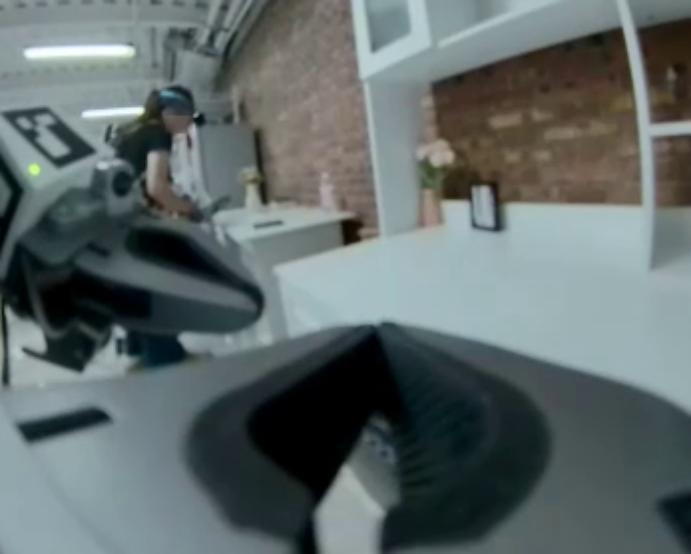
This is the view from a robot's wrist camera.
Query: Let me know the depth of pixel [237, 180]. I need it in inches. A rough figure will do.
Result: Approximately 102 inches.
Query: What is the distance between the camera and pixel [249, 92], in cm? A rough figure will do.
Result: Approximately 257 centimeters.
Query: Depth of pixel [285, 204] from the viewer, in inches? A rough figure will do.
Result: Approximately 89 inches.
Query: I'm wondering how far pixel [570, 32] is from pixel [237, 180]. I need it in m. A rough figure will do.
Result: Approximately 2.70 meters.
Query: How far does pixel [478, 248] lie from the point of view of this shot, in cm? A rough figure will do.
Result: Approximately 72 centimeters.
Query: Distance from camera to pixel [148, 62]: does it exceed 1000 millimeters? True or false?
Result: True.
